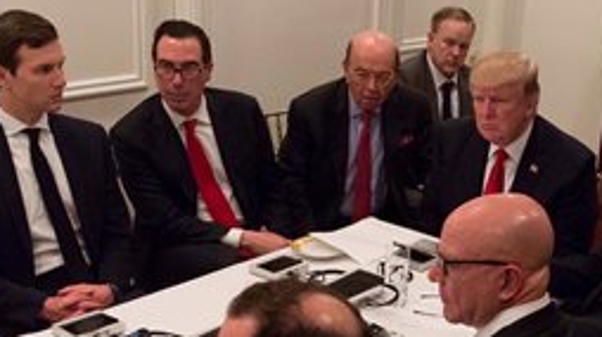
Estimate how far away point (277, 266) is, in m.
2.866
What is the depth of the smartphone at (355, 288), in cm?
273.2
